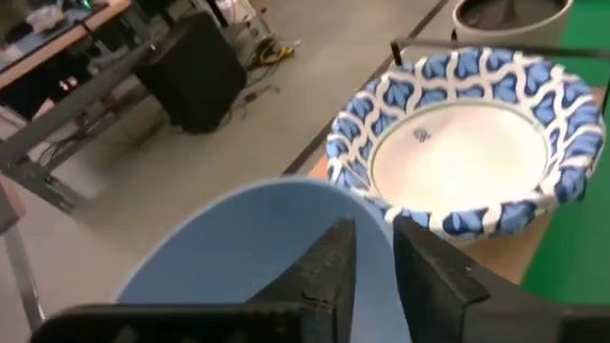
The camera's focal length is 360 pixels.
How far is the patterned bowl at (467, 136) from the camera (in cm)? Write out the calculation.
Real size ≈ 18.0 cm
Opposite edges: (349, 101), (587, 179)
Size in the image = √((587 - 349)² + (179 - 101)²) = 250 px
Depth = focal length · real size / size in the image = 360 · 18.0 / 250 = 25.9 cm
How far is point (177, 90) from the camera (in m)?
2.06
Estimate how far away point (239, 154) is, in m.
2.08
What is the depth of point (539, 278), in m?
0.35
